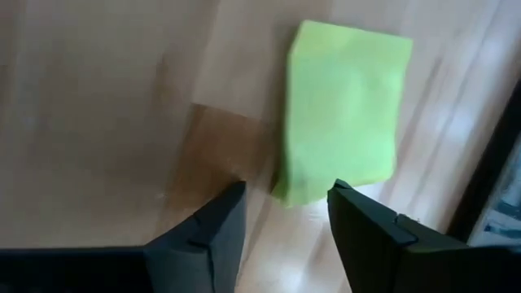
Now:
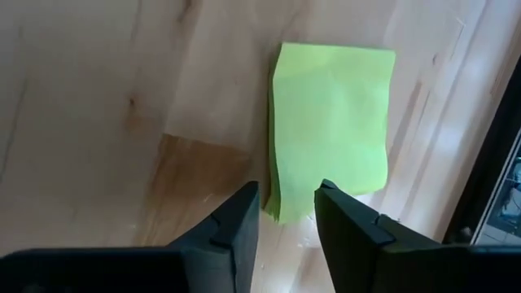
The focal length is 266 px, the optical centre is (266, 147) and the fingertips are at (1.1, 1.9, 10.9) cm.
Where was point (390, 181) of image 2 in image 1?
[401, 170]
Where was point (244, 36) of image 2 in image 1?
[266, 9]
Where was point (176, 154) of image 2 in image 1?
[202, 123]
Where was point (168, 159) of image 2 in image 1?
[195, 128]
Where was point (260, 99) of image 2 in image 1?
[279, 75]
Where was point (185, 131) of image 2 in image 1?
[210, 102]
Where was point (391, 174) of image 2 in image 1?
[403, 162]
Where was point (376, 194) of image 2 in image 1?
[385, 184]
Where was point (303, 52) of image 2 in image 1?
[322, 32]
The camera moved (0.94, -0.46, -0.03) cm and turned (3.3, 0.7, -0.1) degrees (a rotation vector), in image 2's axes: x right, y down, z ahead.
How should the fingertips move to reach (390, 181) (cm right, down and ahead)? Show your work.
In image 1: (401, 170)
Lens distortion: small
With the camera's turn undone = (401, 170) rotated by (-3.3, -0.7, 0.1) degrees = (398, 186)
Disparity in x = 398 - 390 = 8 px, too small to triangulate
Depth ≈ 17.3 cm
Right of the camera = (x - centre x) × depth / focal length = (390 - 266) × 17.3 / 266 = 8.1 cm
Down from the camera = (y - centre y) × depth / focal length = (181 - 147) × 17.3 / 266 = 2.2 cm
From the fingertips = (right, down, depth) - fingertips = (8.1, 2.2, 17.3) - (1.1, 1.9, 10.9) = (7.0, 0.3, 6.4) cm
Between the fingers? no
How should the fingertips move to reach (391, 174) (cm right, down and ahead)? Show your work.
In image 1: (403, 162)
Lens distortion: small
With the camera's turn undone = (403, 162) rotated by (-3.3, -0.7, 0.1) degrees = (400, 178)
Disparity in x = 400 - 391 = 9 px, too small to triangulate
Depth ≈ 17.2 cm
Right of the camera = (x - centre x) × depth / focal length = (391 - 266) × 17.2 / 266 = 8.1 cm
Down from the camera = (y - centre y) × depth / focal length = (174 - 147) × 17.2 / 266 = 1.7 cm
From the fingertips = (right, down, depth) - fingertips = (8.1, 1.7, 17.2) - (1.1, 1.9, 10.9) = (7.0, -0.2, 6.3) cm
Between the fingers? no
